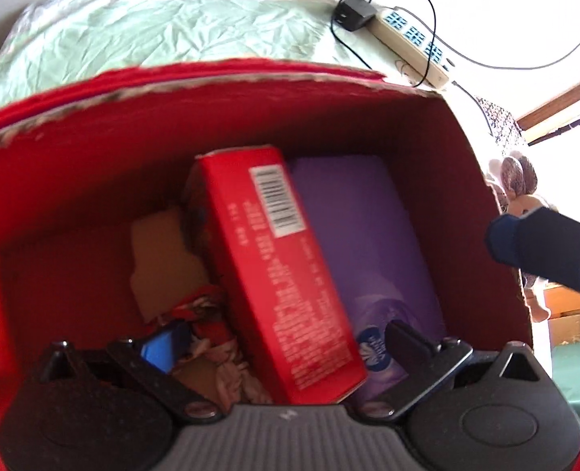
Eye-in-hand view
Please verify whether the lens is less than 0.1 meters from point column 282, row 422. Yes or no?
yes
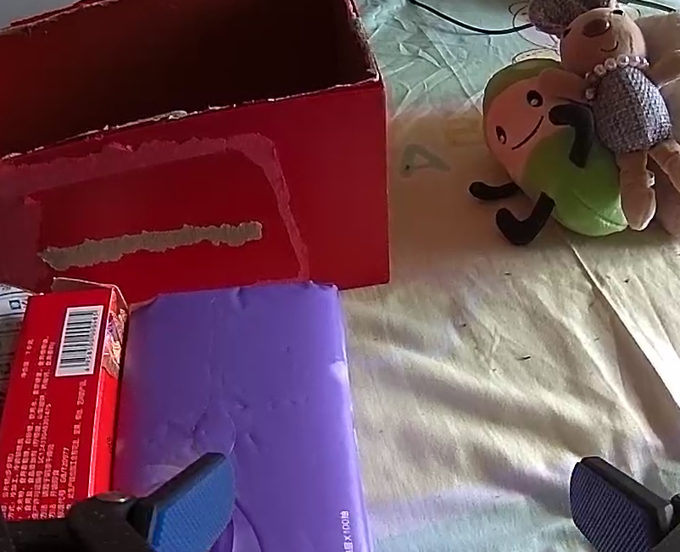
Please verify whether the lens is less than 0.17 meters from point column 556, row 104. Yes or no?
no
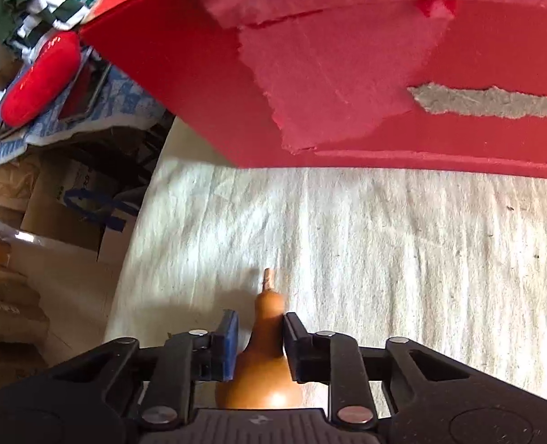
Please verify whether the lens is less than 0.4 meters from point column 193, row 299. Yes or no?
yes
